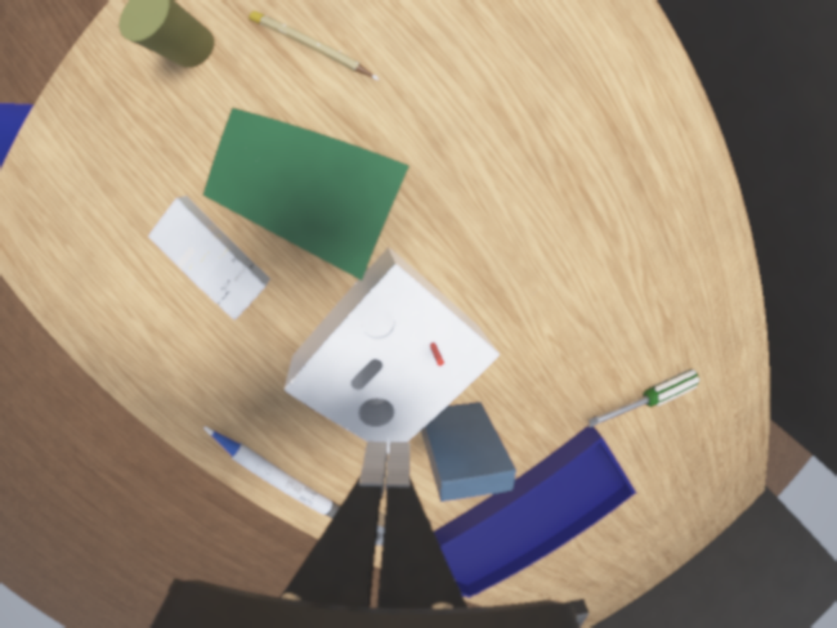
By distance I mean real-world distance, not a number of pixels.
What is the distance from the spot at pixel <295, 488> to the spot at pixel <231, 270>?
19.4 cm.

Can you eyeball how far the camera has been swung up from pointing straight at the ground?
24°.

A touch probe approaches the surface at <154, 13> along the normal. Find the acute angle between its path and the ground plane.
89°.

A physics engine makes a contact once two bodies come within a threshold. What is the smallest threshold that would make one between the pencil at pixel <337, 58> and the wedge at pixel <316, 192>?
4.4 cm.

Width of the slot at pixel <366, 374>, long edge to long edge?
1.0 cm.

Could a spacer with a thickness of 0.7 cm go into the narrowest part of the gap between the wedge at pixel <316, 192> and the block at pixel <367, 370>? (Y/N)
Y.

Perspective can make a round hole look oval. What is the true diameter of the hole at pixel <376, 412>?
2.4 cm.

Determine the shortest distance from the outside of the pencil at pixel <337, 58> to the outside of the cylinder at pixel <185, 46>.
2.5 cm.

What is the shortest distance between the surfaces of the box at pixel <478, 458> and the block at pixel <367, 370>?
1.5 cm.

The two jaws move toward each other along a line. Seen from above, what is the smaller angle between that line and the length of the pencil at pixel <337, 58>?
32°.

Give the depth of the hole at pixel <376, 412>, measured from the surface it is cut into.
2.5 cm.

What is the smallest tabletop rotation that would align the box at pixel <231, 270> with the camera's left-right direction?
49°.

